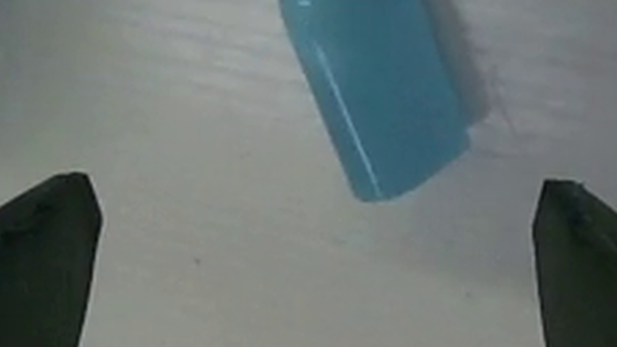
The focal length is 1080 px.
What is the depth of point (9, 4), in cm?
21.5
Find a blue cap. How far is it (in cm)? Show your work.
Location: (378, 66)
Edges: (312, 90), (441, 47)
Size in pixels = sqrt((441 - 312)^2 + (90 - 47)^2) = 136 px
Actual size: about 2.2 cm
Depth = focal length * actual size / size in pixels = 1080 * 2.2 / 136 = 17.5 cm
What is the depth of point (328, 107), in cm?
17.6
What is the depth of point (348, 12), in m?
0.17
